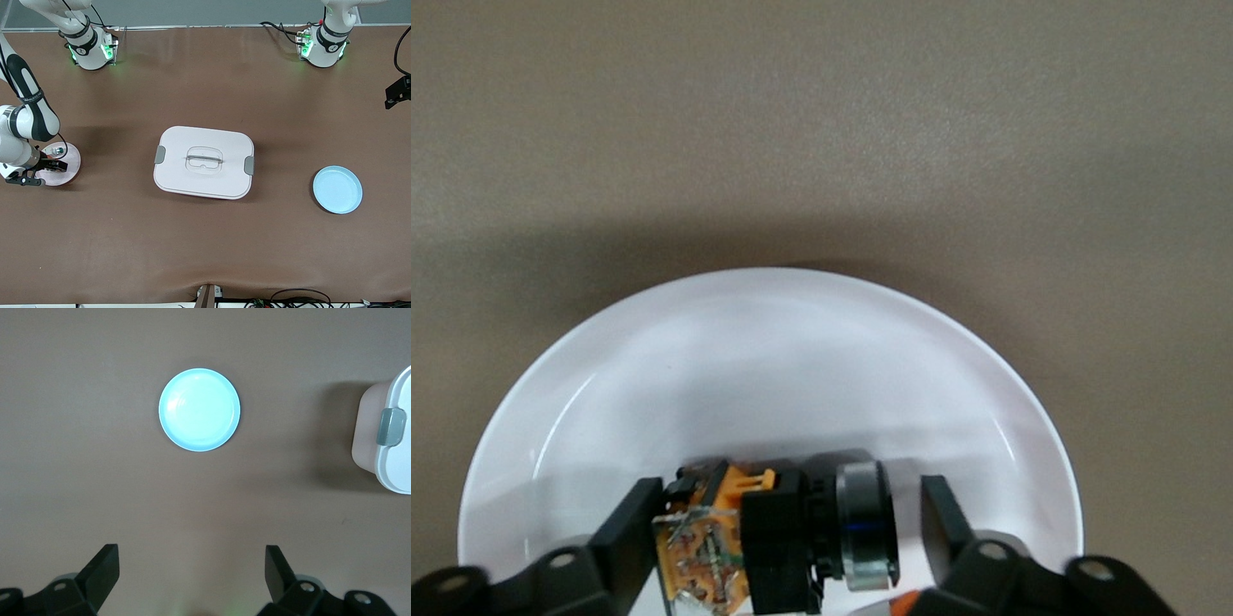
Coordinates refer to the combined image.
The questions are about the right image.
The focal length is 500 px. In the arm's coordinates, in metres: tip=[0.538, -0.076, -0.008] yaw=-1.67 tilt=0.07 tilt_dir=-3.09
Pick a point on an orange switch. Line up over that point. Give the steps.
Orange switch: at (777, 540)
Spot straight below the gripper: (792, 491)
Error right in the image ≈ -0.002 m
Error up in the image ≈ 0.002 m
Image right, in the arm's axes = (cos(yaw), sin(yaw)) = (cos(-1.67), sin(-1.67)) = (-0.099, -0.995)
Image up, in the arm's axes = (-sin(yaw), cos(yaw)) = (0.995, -0.099)
Move = error right · image right + error up · image up = -0.002 · (-0.099, -0.995) + 0.002 · (0.995, -0.099) = (0.002, 0.002) m
New position = tip + move = (0.538, -0.076) + (0.002, 0.002) = (0.540, -0.074) m
Distance to move = √(0.002² + 0.002²) = 0.003 m
Already lined up (within 0.02 m)? 0.003 < 0.02, so yes
